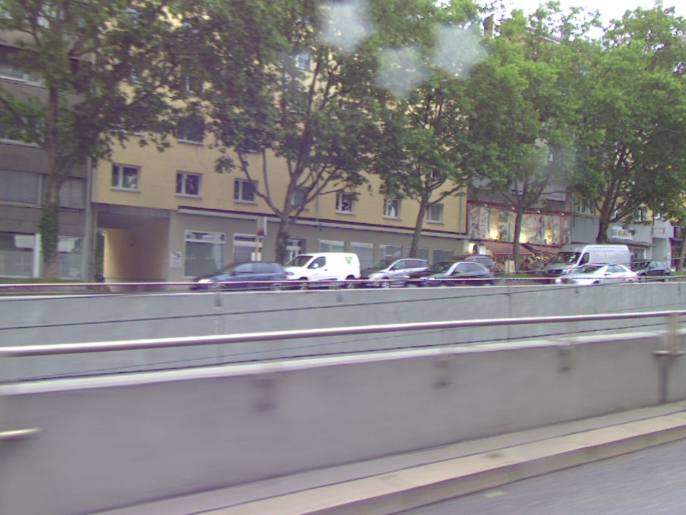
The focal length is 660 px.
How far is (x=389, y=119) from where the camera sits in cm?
3218

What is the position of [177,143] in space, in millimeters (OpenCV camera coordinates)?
(-9404, -6235, 36697)

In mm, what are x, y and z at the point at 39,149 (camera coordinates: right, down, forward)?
(-15575, -5334, 32115)

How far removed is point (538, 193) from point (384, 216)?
10.7 meters

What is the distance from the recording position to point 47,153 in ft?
88.2

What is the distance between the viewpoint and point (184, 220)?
3700 centimetres

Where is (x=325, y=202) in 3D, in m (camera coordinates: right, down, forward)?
(-1.22, -3.42, 43.00)

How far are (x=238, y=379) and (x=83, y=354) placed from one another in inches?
145

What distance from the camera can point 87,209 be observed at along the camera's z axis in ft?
110

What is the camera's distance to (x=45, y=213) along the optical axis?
27.1m

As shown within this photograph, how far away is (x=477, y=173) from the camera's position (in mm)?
42523

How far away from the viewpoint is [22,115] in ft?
105

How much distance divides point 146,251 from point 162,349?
26.9m

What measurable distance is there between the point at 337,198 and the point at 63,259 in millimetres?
18365

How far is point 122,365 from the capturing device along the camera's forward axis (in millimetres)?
12806

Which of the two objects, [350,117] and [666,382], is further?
[350,117]

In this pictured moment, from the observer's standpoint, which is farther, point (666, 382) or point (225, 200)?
point (225, 200)

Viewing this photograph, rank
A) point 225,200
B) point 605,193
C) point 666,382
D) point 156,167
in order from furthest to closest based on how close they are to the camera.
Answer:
point 605,193, point 225,200, point 156,167, point 666,382

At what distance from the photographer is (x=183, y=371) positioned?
45.2ft

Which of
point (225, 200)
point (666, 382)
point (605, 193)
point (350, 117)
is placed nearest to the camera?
point (666, 382)

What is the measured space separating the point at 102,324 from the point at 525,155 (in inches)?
1205

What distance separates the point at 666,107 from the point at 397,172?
58.2ft

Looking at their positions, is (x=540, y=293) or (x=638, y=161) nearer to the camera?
(x=540, y=293)
